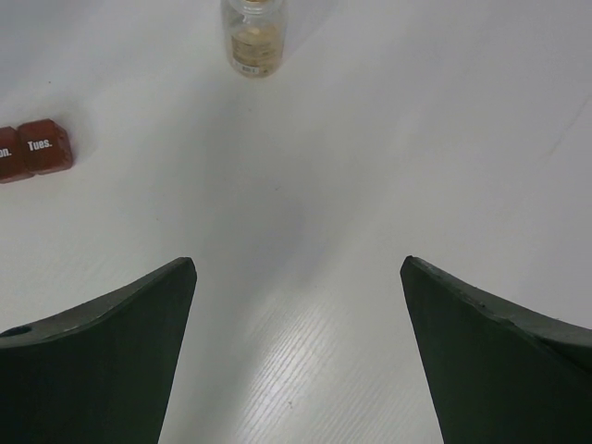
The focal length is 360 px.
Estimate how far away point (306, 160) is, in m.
0.32
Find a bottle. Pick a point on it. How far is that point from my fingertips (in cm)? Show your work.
Where the fingertips would meet: pixel (297, 265), depth ~ 14.9 cm
Bottle: pixel (253, 22), depth ~ 25.2 cm
Forward = object depth - fingertip depth = 25.2 - 14.9 = 10.3 cm
Right of the fingertips ~ -3.1 cm
Down from the fingertips ~ -15.8 cm
Total distance = sqrt(forward**2 + right**2 + down**2) = sqrt(10.3**2 + (-3.1)**2 + (-15.8)**2) = 19.1 cm
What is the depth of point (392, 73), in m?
0.34
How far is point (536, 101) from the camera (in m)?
0.36
